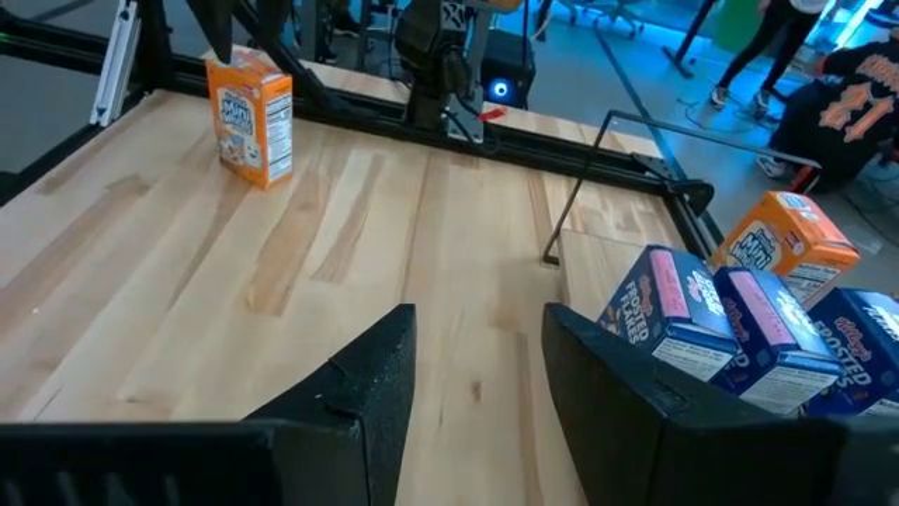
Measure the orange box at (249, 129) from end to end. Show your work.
Actual size ≈ 13.5 cm
Edge pixels: (249, 49), (249, 180)
Size in pixels = 180 - 49 = 131 px
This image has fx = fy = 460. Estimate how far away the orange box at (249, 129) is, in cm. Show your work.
Depth = focal length · actual size / size in pixels = 460 · 13.5 / 131 = 47.4 cm
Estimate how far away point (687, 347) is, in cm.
23.8
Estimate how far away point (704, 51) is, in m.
4.08
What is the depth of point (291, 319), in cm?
38.9
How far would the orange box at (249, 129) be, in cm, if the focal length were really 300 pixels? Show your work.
Depth = focal length · actual size / size in pixels = 300 · 13.5 / 131 = 30.9 cm
